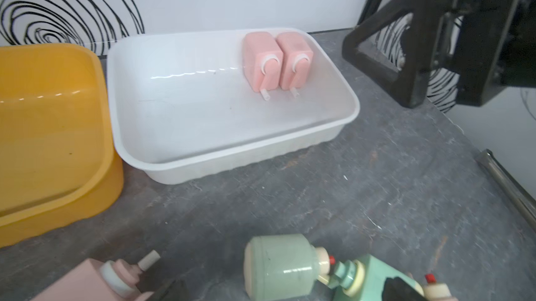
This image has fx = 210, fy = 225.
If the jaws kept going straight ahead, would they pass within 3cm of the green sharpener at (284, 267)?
nope
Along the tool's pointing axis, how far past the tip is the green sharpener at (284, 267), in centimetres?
7.0cm
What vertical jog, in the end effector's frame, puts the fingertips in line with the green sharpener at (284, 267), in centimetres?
down: 7.4cm
